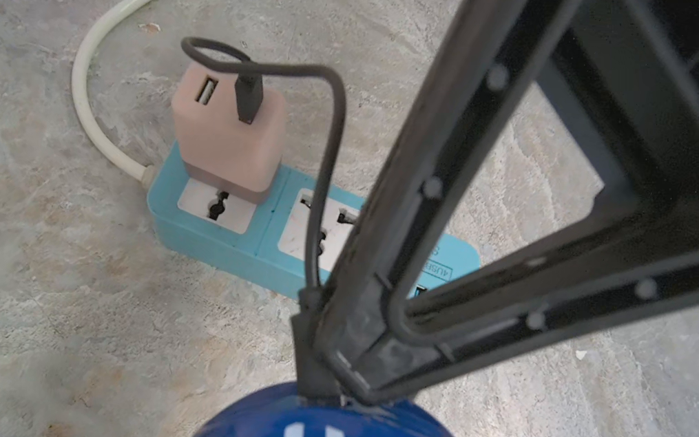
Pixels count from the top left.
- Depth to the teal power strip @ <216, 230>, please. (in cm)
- Around 20.9 cm.
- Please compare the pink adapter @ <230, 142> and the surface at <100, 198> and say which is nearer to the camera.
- The pink adapter @ <230, 142>.
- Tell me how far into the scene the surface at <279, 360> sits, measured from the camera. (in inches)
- Around 8.5 in.
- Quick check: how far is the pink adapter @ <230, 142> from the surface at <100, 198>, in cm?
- Around 8.9 cm.
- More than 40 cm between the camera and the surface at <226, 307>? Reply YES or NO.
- NO.
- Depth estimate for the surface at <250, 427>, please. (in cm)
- Around 7.3 cm.
